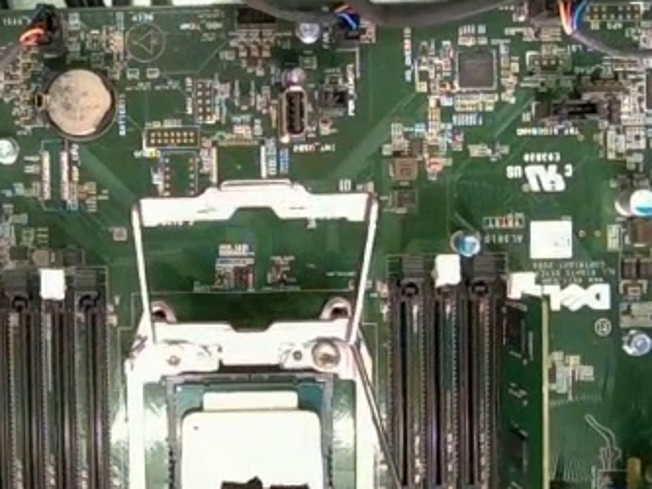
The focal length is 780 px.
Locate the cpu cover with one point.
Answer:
(298, 204)

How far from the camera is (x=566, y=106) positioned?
0.793 feet

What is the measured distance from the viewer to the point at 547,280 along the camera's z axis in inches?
10.00

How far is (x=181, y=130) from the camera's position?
0.773ft

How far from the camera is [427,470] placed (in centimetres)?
25.0

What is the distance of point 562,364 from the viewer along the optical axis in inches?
10.10

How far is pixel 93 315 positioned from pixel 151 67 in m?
0.079

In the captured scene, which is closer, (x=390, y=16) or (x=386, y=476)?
(x=390, y=16)

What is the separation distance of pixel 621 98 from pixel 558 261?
5.4 centimetres

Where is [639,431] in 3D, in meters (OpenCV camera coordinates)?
(0.096, 0.058, 0.260)

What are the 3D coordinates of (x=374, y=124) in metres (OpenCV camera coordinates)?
(0.015, -0.037, 0.244)

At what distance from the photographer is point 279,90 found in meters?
0.239

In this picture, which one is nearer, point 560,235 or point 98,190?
point 98,190

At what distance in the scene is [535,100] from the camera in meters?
0.250

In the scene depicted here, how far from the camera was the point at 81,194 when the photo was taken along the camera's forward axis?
23.3 cm

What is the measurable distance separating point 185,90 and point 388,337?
0.099 metres

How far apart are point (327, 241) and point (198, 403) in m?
0.064
